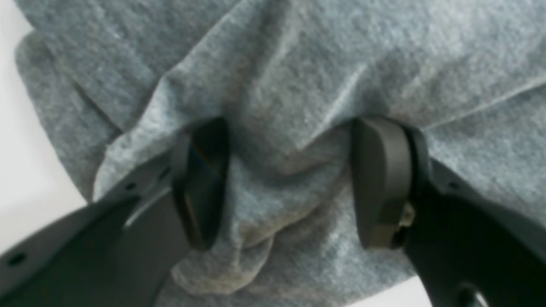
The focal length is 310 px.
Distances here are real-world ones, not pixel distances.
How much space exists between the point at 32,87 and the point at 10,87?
0.036 metres

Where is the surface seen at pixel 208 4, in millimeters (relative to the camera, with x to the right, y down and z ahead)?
(-21, -48, 101)

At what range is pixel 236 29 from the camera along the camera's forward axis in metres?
0.096

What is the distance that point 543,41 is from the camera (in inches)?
3.31

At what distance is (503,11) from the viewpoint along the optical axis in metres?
0.085

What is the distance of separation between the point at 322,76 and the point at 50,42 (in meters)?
0.091

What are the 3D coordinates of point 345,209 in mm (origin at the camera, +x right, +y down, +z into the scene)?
(28, 21, 116)

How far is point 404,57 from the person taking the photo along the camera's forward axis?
8.6cm

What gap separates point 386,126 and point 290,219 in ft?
0.157

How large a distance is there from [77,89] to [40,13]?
0.083 ft

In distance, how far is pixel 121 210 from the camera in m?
0.073

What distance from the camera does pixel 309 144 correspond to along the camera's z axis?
9.9cm

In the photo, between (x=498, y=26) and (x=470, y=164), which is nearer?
(x=498, y=26)

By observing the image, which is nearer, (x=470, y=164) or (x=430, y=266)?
(x=430, y=266)

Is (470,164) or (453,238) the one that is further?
(470,164)

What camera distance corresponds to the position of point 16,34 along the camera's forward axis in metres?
0.137

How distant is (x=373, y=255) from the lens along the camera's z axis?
0.398 feet

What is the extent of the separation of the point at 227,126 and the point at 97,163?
5.1 centimetres

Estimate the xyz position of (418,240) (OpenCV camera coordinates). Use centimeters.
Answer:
(4.1, 2.5, 8.4)

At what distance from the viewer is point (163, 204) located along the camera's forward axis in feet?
0.271

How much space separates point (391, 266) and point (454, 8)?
97mm
